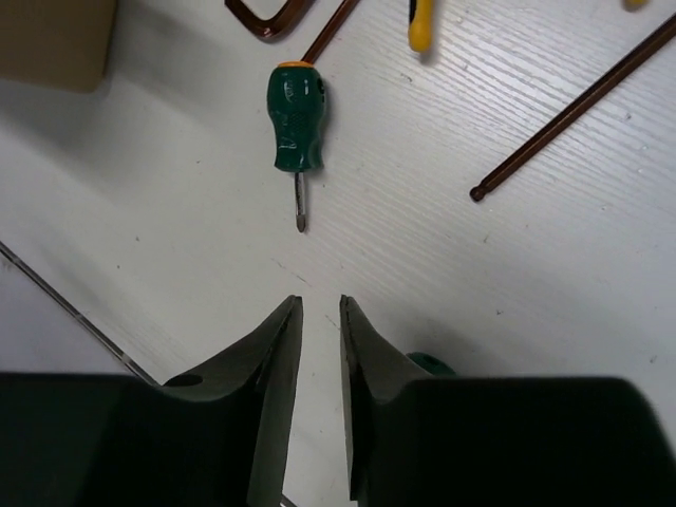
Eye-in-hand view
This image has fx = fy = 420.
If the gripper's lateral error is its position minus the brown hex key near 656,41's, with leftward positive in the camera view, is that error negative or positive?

positive

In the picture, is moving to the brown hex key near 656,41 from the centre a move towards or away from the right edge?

towards

